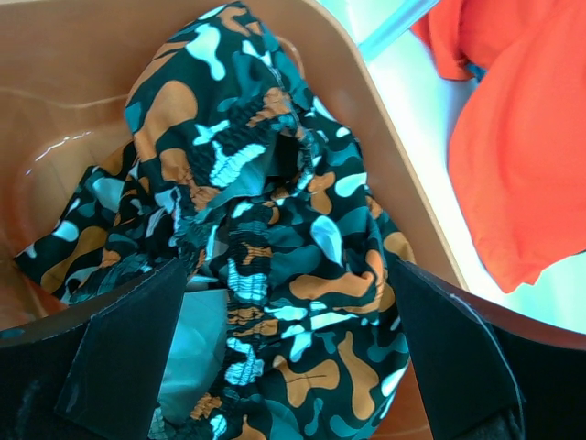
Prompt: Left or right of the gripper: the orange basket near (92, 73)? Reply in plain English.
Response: The orange basket near (92, 73) lies to the gripper's left.

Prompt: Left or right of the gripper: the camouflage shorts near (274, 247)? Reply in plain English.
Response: The camouflage shorts near (274, 247) lies to the gripper's left.

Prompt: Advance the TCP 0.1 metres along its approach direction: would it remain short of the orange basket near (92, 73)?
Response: Yes

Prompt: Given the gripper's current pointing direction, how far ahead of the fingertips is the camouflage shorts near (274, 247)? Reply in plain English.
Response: Looking down the gripper's axis, the fingertips are behind the camouflage shorts near (274, 247) by 0.067 metres.

